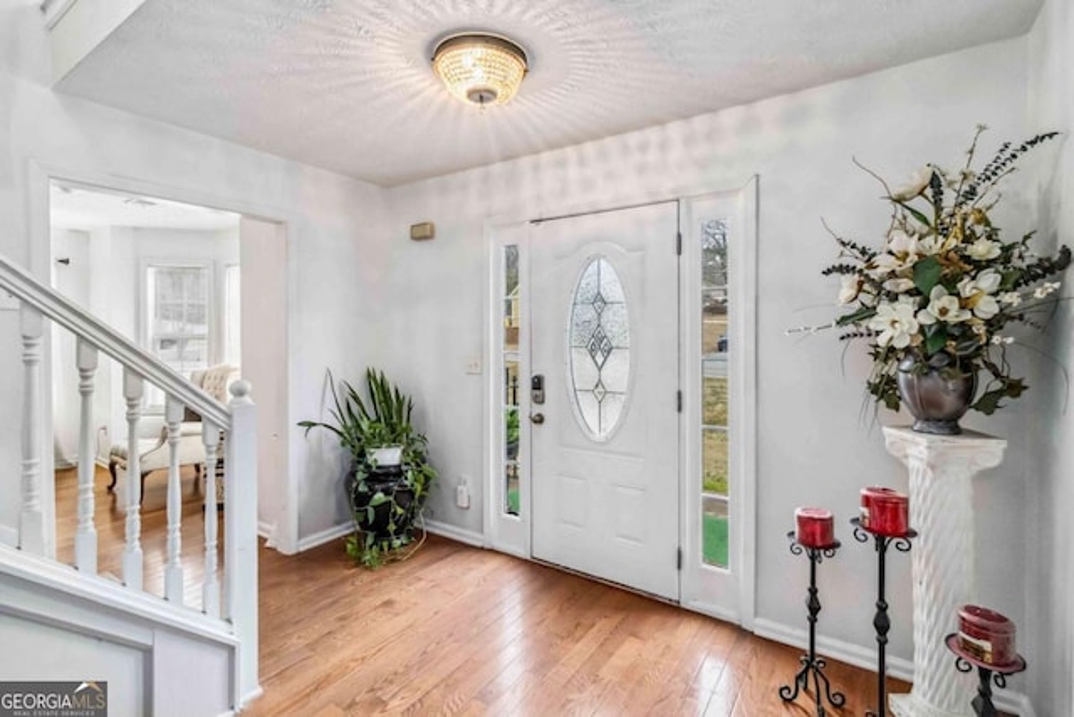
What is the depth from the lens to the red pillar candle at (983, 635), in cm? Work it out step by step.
Opposite edges: (987, 607), (988, 664)
Actual span parallel to the image plane ≈ 14.7 cm
Apparent span = √((988 − 987)² + (664 − 607)²) = 57 px
Focal length ≈ 520 px
Distance from the camera = focal length × actual span / apparent span = 520 × 14.7 / 57 = 134.1 cm
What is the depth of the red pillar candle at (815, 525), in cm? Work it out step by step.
Opposite edges: (794, 531), (834, 531)
Actual span parallel to the image plane ≈ 13.9 cm
Apparent span = 834 − 794 = 40 px
Distance from the camera = focal length × actual span / apparent span = 520 × 13.9 / 40 = 180.7 cm
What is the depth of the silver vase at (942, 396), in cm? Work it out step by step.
Opposite edges: (896, 381), (978, 381)
Actual span parallel to the image plane ≈ 24.9 cm
Apparent span = 978 − 896 = 82 px
Distance from the camera = focal length × actual span / apparent span = 520 × 24.9 / 82 = 157.9 cm
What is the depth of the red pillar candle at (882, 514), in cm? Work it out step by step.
Opposite edges: (884, 487), (884, 535)
Actual span parallel to the image plane ≈ 15.1 cm
Apparent span = 535 − 487 = 48 px
Distance from the camera = focal length × actual span / apparent span = 520 × 15.1 / 48 = 163.6 cm
